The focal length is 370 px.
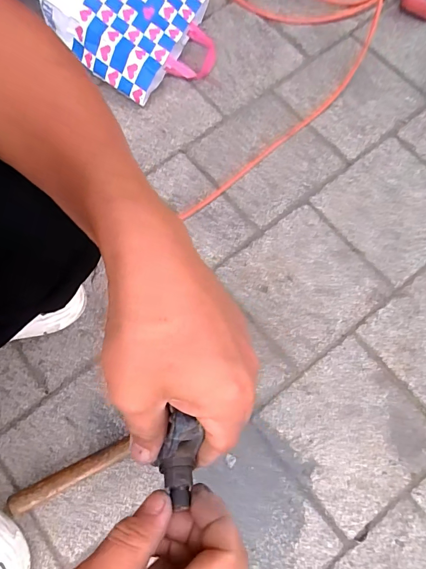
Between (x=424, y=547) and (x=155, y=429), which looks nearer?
(x=155, y=429)

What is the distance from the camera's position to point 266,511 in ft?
1.92

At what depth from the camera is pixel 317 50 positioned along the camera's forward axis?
93.5 cm

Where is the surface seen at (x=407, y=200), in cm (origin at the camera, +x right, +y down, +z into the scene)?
(39.4, -16.7, 79.5)

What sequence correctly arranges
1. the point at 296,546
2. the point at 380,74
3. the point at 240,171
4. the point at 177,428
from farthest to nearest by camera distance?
the point at 380,74 → the point at 240,171 → the point at 296,546 → the point at 177,428

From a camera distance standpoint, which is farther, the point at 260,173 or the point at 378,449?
the point at 260,173

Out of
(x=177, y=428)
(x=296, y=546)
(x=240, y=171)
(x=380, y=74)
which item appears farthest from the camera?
(x=380, y=74)

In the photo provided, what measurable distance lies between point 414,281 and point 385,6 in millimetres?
720

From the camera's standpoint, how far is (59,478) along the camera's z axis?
1.859 ft

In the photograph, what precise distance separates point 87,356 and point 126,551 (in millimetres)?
504

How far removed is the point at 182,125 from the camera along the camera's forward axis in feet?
2.71

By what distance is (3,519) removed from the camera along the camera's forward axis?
0.55m

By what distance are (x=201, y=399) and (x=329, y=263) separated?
603 mm

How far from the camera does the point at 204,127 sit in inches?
32.55

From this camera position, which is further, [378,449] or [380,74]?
[380,74]

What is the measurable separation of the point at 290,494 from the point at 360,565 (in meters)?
0.14

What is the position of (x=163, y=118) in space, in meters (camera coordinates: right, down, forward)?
(-0.112, -0.356, 0.826)

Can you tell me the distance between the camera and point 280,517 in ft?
1.91

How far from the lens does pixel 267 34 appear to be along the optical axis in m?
0.94

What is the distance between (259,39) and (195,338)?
3.177 feet

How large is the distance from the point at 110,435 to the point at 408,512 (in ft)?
1.67

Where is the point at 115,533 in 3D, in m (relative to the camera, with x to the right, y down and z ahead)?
(-0.055, 0.140, 0.195)

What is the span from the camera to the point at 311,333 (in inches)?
27.16
